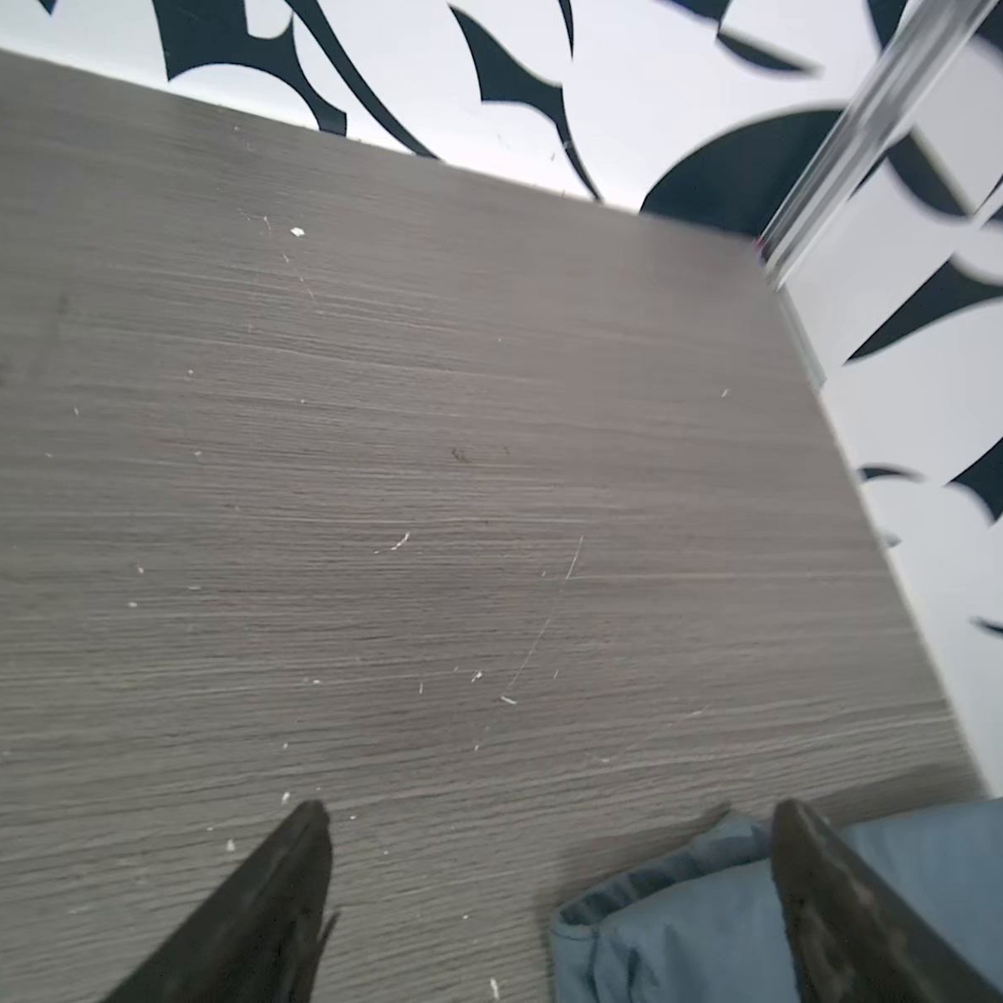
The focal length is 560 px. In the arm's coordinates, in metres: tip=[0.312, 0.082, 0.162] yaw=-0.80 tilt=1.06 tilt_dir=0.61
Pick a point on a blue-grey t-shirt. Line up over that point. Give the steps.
Blue-grey t-shirt: at (701, 939)
Spot straight below the gripper: (444, 863)
Offset right in the image ≈ 0.092 m
Offset up in the image ≈ -0.024 m
Image right, in the arm's axes = (cos(yaw), sin(yaw)) = (cos(-0.80), sin(-0.80)) = (0.697, -0.717)
Image up, in the arm's axes = (-sin(yaw), cos(yaw)) = (0.717, 0.697)
Move = offset right × image right + offset up × image up = 0.092 × (0.697, -0.717) + (-0.024) × (0.717, 0.697) = (0.047, -0.083) m
Goal = tip + move = (0.312, 0.082) + (0.047, -0.083) = (0.359, -0.001) m
Length of the move = √(0.047² + (-0.083)²) = 0.095 m
Lined up to begin with (within 0.02 m)? 0.095 ≥ 0.02, so no
